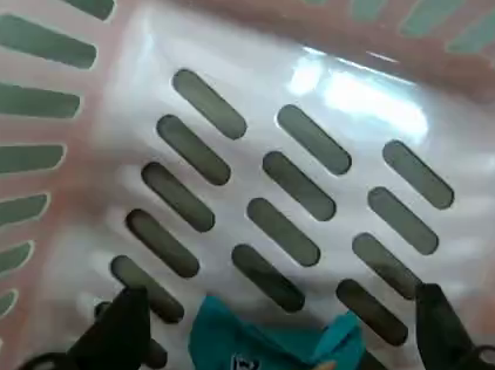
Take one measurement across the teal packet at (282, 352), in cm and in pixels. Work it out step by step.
Actual span: about 5.6 cm
Endpoints: (190, 352), (364, 352)
Span in the image = 364 - 190 = 174 px
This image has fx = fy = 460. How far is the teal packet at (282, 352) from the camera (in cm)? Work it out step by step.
Depth = focal length * actual span / span in the image = 460 * 5.6 / 174 = 14.8 cm
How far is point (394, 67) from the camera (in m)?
0.17
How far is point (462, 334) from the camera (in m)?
0.11
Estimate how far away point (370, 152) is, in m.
0.17
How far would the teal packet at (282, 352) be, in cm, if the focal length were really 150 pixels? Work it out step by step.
Depth = focal length * actual span / span in the image = 150 * 5.6 / 174 = 4.8 cm
